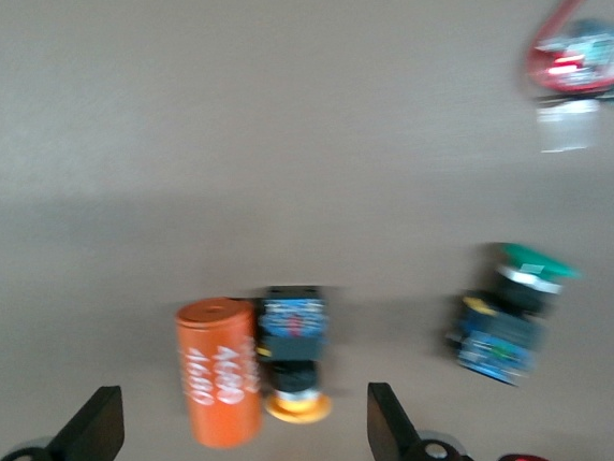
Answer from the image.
Quick one: fingertip distance to the small circuit board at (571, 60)?
1. 39.6 centimeters
2. 64.2 centimeters
3. 24.4 centimeters
3. 24.4 centimeters
How much approach distance remains between the fingertips and the orange cylinder?
1. 7.7 centimeters
2. 14.2 centimeters
1. 7.7 centimeters
Please say whether the orange cylinder lies to the right of the robot's hand.
1. Yes
2. No
2. No
